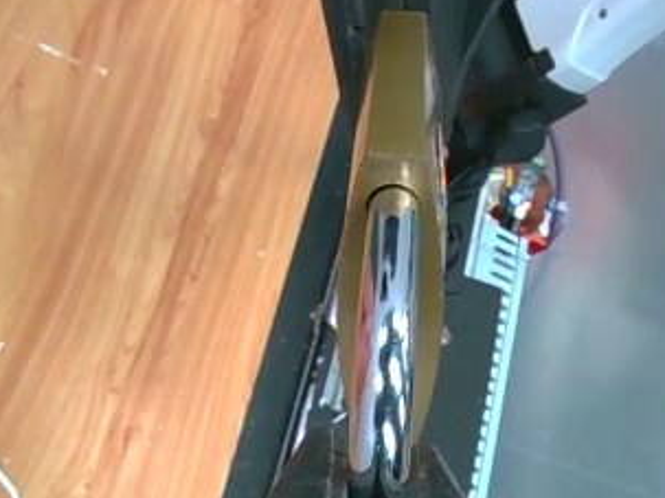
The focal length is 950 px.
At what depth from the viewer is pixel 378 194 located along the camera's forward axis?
0.471ft

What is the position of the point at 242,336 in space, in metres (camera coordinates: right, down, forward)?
(-0.053, 0.053, 0.563)

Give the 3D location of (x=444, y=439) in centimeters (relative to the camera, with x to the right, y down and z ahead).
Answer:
(7.0, 12.0, 58.4)

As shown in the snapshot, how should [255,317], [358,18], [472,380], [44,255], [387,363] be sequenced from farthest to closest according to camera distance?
[472,380], [255,317], [44,255], [358,18], [387,363]

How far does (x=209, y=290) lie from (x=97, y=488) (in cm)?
13.4

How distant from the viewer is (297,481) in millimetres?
116

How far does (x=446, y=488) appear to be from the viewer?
113mm

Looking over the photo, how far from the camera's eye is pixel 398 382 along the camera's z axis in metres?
0.123

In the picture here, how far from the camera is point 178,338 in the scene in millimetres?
546

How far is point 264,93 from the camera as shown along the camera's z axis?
642 mm

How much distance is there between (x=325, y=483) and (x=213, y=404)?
43.2 cm

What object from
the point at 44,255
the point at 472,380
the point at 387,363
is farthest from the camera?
the point at 472,380

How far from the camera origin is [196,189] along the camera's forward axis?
0.591m

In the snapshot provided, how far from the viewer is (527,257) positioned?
0.676m

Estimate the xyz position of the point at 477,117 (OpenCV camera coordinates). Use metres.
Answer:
(0.087, -0.077, 0.568)

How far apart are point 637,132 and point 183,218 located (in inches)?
15.87

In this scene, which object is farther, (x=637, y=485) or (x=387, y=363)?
(x=637, y=485)

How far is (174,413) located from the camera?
0.527m

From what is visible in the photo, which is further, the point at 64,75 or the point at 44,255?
the point at 64,75

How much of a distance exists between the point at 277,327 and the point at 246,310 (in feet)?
0.072

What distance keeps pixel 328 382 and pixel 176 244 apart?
4.82 inches

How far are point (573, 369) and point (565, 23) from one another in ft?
0.809
